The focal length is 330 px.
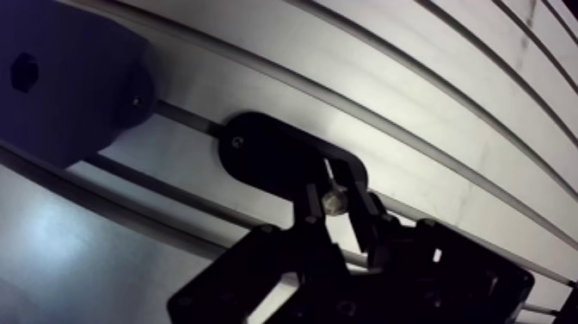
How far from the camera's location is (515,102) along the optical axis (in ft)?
0.764

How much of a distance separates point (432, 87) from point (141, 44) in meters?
0.203

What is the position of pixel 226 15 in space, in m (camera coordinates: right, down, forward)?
(-0.032, -0.095, 0.193)

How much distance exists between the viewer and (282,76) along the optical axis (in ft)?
0.695

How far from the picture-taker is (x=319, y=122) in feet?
0.707

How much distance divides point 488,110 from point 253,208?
20.6 centimetres

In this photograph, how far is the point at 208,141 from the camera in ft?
0.685

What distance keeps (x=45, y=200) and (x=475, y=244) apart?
0.840 feet

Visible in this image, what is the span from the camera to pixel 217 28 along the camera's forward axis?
0.636 ft

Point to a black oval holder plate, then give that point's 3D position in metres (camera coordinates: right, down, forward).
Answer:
(266, 155), at (-0.006, -0.006, 0.205)

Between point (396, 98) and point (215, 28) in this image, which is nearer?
point (215, 28)

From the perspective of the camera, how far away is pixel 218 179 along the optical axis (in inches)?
8.48

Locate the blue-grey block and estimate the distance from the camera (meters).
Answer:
[68,94], 0.126 meters

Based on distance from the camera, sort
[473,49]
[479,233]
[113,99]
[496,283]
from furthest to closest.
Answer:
[479,233] → [473,49] → [113,99] → [496,283]

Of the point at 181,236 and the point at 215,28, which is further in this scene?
the point at 181,236

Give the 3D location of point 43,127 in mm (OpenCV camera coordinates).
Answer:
(-110, -18, 127)

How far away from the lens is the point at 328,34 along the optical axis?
20.4 centimetres

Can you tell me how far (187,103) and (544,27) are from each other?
0.332m

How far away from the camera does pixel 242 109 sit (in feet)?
0.682
